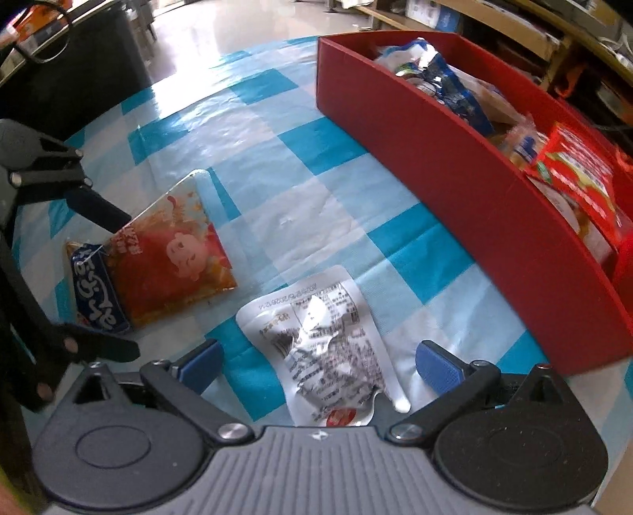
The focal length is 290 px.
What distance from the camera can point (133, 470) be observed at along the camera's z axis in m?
0.037

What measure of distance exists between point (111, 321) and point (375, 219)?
16.9 centimetres

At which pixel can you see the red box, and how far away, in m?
[455,166], 0.141 m

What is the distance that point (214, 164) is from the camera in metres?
0.194

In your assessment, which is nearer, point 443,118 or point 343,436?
point 343,436

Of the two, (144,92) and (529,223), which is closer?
(529,223)

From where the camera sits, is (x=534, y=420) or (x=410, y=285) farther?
(x=410, y=285)

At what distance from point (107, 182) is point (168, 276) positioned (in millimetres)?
137

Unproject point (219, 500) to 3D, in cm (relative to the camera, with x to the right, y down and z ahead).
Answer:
(-1.6, 3.7, 3.6)

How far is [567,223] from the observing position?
9.8 cm

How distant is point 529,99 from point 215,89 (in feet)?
1.028

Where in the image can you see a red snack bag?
[582,178]

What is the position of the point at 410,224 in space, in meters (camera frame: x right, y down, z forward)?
(0.057, -0.032, 0.174)

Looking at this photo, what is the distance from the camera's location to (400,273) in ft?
0.527

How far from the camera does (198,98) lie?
23.3 centimetres

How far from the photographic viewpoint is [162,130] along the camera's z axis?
216mm

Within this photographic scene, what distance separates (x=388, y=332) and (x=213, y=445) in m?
0.111

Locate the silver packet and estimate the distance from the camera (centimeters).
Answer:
(325,341), 14.1 centimeters

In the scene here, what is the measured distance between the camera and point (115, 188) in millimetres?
191

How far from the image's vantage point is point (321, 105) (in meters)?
0.212
